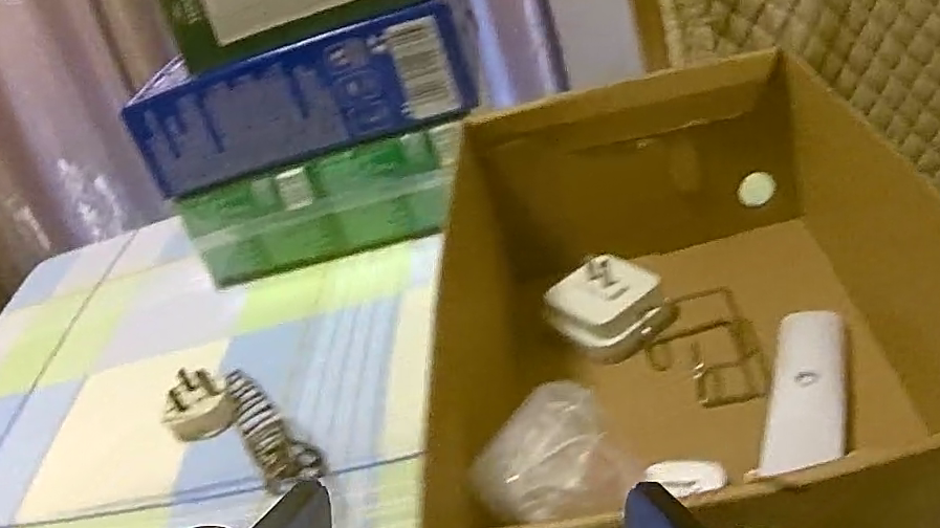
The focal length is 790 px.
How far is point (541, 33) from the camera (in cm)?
155.6
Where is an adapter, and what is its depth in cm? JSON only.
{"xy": [195, 412], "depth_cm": 50.4}
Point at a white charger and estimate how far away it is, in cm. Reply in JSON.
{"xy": [602, 307], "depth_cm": 45.8}
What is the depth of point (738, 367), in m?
0.43
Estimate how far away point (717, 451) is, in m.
0.38
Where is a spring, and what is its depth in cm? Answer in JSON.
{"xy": [271, 440], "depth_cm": 43.3}
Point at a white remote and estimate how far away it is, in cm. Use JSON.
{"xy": [803, 393], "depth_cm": 36.6}
